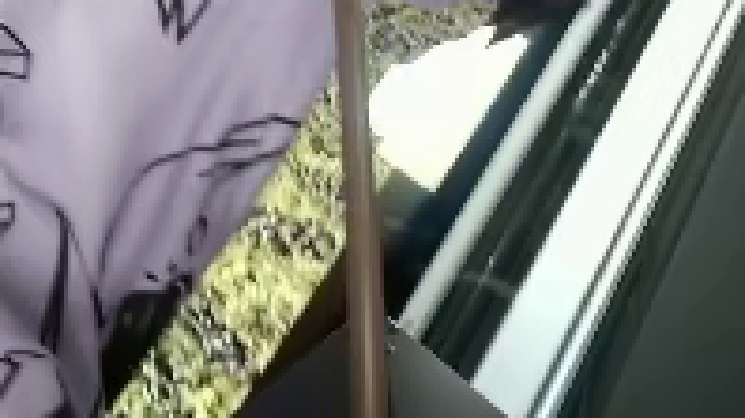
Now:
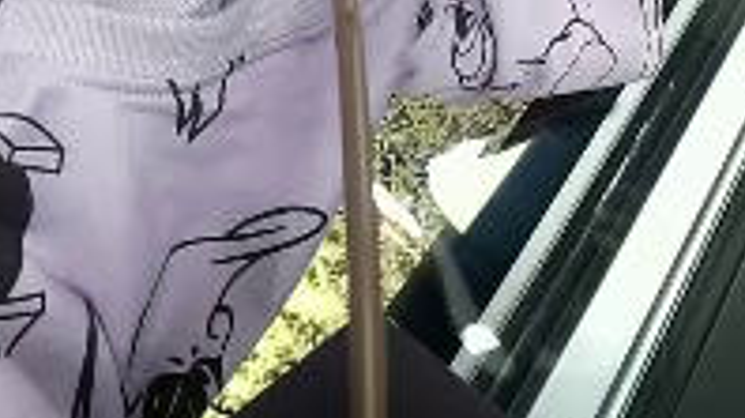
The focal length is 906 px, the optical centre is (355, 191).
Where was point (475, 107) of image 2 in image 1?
[442, 8]
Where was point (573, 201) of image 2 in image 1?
[550, 97]
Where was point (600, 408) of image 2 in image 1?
[584, 300]
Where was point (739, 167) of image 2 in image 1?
[718, 53]
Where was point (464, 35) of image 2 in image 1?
out of view
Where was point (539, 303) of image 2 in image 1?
[520, 201]
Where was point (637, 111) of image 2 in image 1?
[614, 2]
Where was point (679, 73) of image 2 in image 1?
out of view
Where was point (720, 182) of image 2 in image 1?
[699, 69]
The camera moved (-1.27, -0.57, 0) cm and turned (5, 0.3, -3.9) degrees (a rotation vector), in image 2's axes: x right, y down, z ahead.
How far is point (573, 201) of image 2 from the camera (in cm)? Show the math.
In image 1: (550, 97)
Lens distortion: small
Without the rotation = (550, 97) rotated by (-5, -0.3, 3.9) degrees = (547, 190)
Shift in x = 547 − 573 = -26 px
Pixels from centre = 547 − 355 = 192 px
Depth = (focal length × move right − pixels from centre × move ahead) / shift = (906 × (-1.27) − 192 × 0) / (-26) = (-1150.62 − 0) / (-26) = -1150.62 / (-26) = 44.3 cm
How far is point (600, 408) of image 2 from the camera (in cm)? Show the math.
In image 1: (584, 300)
Lens distortion: small
Without the rotation = (584, 300) rotated by (-5, -0.3, 3.9) degrees = (572, 397)
Shift in x = 572 − 600 = -28 px
Pixels from centre = 572 − 355 = 217 px
Depth = (focal length × move right − pixels from centre × move ahead) / shift = (906 × (-1.27) − 217 × 0) / (-28) = (-1150.62 − 0) / (-28) = -1150.62 / (-28) = 41.1 cm
